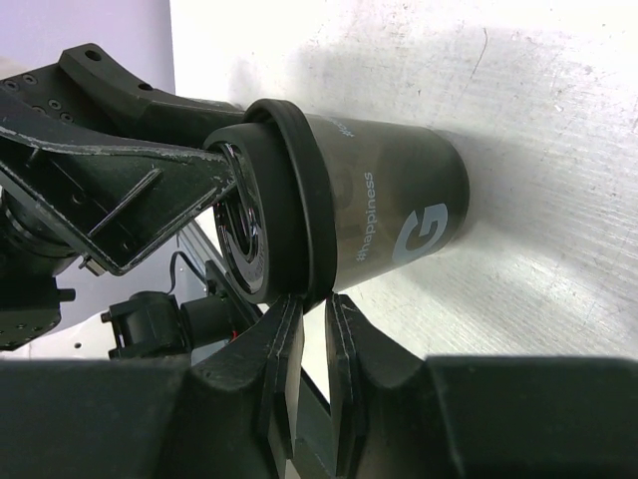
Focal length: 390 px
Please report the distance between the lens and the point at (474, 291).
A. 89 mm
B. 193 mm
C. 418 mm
B
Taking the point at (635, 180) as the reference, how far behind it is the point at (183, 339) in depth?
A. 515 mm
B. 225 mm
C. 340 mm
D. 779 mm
C
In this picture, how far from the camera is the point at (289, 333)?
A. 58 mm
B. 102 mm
B
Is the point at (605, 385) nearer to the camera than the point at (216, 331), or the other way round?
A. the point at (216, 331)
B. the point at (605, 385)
B
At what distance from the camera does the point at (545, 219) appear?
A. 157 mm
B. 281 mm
A
